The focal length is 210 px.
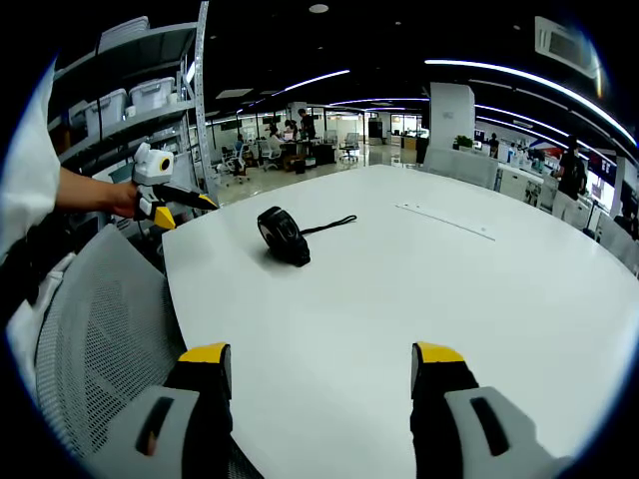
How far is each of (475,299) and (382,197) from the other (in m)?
0.46

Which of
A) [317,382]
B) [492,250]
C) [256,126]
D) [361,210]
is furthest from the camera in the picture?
[256,126]

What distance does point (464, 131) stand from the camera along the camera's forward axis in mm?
3467

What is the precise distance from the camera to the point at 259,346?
21.8cm

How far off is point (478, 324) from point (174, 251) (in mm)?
614

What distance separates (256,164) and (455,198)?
18.289 feet

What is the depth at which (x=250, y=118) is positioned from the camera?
4.95 meters

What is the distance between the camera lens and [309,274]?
1.082ft

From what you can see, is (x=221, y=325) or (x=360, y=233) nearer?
(x=221, y=325)

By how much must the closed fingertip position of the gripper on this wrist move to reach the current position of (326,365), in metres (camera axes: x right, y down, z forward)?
(0.000, 0.061, 0.070)

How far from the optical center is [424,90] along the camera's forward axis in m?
3.98

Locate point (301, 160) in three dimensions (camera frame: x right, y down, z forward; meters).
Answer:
(-0.489, -1.945, 4.377)

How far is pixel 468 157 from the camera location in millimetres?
847

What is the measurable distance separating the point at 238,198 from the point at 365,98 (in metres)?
4.63

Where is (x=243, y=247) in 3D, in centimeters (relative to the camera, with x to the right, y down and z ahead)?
(-16.5, 0.0, 41.4)

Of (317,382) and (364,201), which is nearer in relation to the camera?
(317,382)

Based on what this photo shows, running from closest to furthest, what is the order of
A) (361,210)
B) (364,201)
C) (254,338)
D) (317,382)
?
(317,382) → (254,338) → (361,210) → (364,201)

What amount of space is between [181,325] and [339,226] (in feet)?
1.22

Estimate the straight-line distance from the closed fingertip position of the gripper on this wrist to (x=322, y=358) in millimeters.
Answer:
97

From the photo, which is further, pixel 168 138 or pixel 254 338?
pixel 168 138

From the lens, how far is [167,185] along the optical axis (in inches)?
12.61

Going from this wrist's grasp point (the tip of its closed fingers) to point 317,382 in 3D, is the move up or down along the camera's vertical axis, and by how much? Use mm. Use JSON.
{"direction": "down", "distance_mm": 72}

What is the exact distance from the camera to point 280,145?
4811mm

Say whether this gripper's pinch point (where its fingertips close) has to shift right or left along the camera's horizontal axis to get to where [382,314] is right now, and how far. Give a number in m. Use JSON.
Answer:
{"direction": "right", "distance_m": 0.072}

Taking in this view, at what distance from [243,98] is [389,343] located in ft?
21.45

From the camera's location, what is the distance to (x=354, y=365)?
19.3cm

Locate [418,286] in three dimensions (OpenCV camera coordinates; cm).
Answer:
(14.2, 5.8, 28.6)
